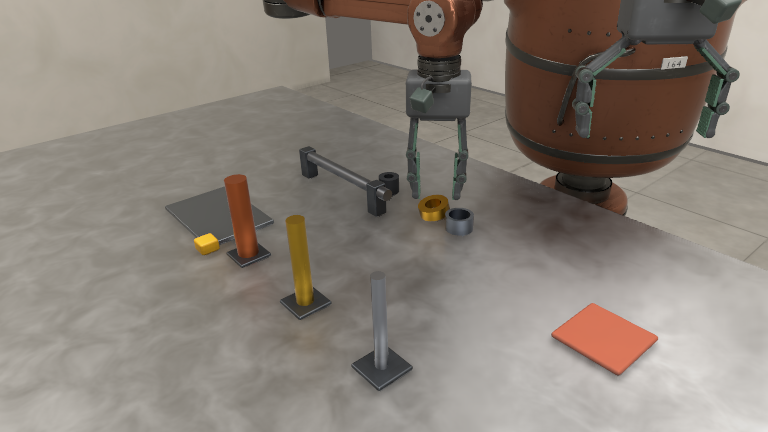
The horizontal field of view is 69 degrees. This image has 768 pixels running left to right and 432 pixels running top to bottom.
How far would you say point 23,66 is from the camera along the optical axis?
3338mm

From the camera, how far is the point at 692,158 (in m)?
3.162

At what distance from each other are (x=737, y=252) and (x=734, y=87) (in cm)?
124.2

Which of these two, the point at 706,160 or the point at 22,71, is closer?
the point at 706,160

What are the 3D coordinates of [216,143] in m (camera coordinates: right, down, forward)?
(-0.384, -0.166, 1.270)

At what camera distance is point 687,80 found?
978mm

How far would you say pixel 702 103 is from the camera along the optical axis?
104.3cm

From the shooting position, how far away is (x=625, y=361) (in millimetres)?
622

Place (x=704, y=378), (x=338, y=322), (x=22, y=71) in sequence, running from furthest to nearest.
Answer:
(x=22, y=71), (x=338, y=322), (x=704, y=378)

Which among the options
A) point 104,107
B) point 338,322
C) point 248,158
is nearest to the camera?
point 338,322

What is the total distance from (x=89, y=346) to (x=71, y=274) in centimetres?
18.7

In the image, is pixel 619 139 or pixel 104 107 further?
pixel 104 107

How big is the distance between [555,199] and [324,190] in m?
0.420

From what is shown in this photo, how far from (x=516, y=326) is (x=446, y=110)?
32.5cm

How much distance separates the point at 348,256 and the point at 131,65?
11.447 ft

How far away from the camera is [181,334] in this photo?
27.47 inches

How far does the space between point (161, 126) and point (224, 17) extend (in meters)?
2.958

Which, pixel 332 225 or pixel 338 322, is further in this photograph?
pixel 332 225

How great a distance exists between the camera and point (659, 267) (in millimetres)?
791

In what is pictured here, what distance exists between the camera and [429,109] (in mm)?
815

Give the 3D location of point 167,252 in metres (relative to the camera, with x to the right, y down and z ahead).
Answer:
(-0.339, 0.057, 0.868)

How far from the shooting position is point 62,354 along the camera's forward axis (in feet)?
2.207

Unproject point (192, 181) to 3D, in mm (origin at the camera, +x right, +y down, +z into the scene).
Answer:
(-378, -68, 1095)
